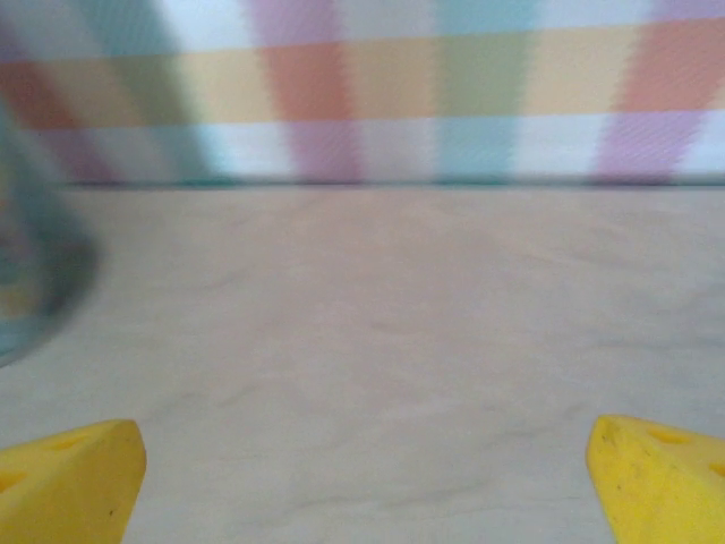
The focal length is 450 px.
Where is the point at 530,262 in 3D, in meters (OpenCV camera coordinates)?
(0.174, -0.011, 0.445)

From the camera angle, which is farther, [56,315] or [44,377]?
[56,315]

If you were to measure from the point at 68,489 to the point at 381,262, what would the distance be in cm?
40.7

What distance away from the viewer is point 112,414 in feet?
1.341

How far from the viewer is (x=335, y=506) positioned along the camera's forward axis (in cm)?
34.0

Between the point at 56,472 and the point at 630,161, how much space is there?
563 mm

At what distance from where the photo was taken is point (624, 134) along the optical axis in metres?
0.461

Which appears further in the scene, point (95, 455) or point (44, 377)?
point (44, 377)

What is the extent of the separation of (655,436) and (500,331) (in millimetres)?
337

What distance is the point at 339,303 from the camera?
0.447 metres

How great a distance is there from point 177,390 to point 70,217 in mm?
276

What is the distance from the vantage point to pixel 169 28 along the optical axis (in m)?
0.437

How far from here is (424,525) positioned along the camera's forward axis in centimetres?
32.5

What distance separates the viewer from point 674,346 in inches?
14.84

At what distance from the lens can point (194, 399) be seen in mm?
407

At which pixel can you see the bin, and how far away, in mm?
(28, 272), 465 mm

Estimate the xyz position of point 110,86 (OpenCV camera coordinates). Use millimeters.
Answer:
(-280, -212, 501)

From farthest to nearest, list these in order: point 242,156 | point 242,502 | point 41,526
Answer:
1. point 242,156
2. point 242,502
3. point 41,526
